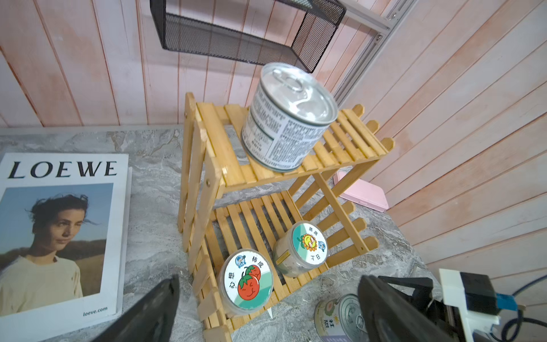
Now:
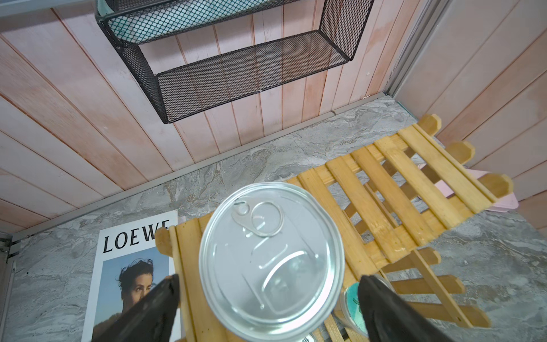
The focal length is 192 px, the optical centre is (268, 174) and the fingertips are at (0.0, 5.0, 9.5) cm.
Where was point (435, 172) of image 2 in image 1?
[361, 133]
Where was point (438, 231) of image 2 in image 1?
[363, 157]
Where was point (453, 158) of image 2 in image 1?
[369, 130]
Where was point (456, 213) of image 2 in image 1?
[370, 151]
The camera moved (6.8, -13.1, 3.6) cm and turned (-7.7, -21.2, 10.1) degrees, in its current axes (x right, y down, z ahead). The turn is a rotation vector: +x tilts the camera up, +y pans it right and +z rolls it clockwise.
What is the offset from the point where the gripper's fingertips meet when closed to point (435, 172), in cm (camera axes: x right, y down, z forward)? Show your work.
In image 1: (361, 133)
Lens distortion: small
With the camera's turn undone = (361, 133) rotated by (7.7, 21.2, -10.1) degrees = (467, 57)
Shift in y = 57 - 172 = -115 px
Pixels from centre = 57 - 174 = -117 px
Depth = (focal length * move down - pixels from centre * move ahead) / shift = (192 * (-13.1) - (-117) * 3.6) / (-115) = (-2515.2 - (-421.2)) / (-115) = -2094 / (-115) = 18.2 cm
Right of the camera = (x - centre x) * depth / focal length = (435 - 268) * 18.2 / 192 = 15.8 cm
Down from the camera = (y - centre y) * depth / focal length = (172 - 174) * 18.2 / 192 = -0.2 cm
Offset = (right, down, depth) - fingertips = (15.8, -0.2, 18.2) - (0.0, 5.0, 9.5) = (15.8, -5.2, 8.7) cm
Is that point where the fingertips would close? no
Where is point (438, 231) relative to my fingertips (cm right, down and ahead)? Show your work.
In image 1: (363, 157)
Lens distortion: small
With the camera's turn undone = (363, 157) rotated by (7.7, 21.2, -10.1) degrees = (474, 90)
Shift in y = 90 - 231 = -141 px
Pixels from centre = 90 - 174 = -84 px
Depth = (focal length * move down - pixels from centre * move ahead) / shift = (192 * (-13.1) - (-84) * 3.6) / (-141) = (-2515.2 - (-302.4)) / (-141) = -2212.8 / (-141) = 15.7 cm
Right of the camera ≈ 14.0 cm
Down from the camera ≈ 4.4 cm
Offset = (right, down, depth) - fingertips = (14.0, 4.4, 15.7) - (0.0, 5.0, 9.5) = (14.0, -0.6, 6.2) cm
Is that point where the fingertips would close? no
